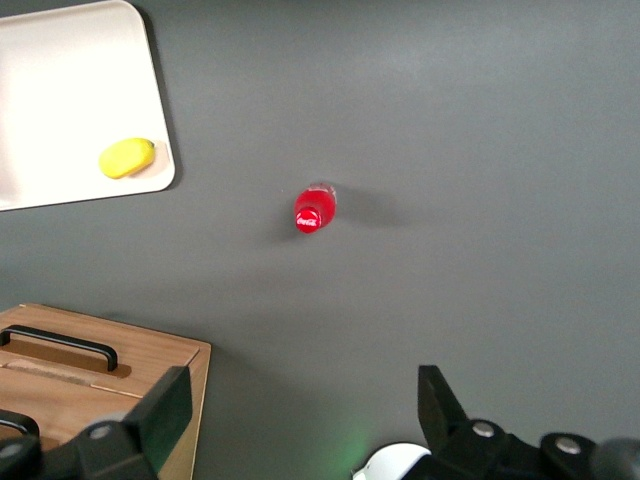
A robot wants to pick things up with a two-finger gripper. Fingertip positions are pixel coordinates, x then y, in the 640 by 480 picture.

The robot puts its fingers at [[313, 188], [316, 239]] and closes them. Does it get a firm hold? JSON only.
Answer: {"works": true}

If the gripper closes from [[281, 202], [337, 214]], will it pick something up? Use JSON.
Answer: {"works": true}

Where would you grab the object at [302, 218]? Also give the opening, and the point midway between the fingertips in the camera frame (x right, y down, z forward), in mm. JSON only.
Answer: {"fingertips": [[287, 202], [331, 220]], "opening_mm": 57, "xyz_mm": [-18, -35, 462]}

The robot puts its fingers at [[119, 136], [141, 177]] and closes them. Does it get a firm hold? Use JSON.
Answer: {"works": true}

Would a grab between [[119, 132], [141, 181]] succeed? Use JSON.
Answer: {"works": true}

